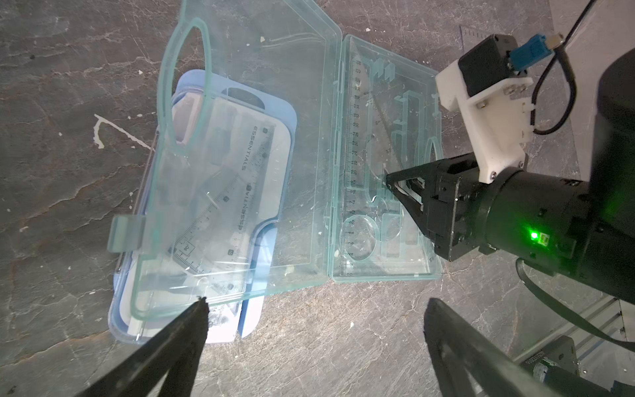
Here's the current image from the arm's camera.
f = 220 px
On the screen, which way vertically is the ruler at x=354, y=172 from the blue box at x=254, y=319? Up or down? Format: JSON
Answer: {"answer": "up"}
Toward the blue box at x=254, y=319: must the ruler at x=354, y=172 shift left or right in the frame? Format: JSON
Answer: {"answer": "left"}
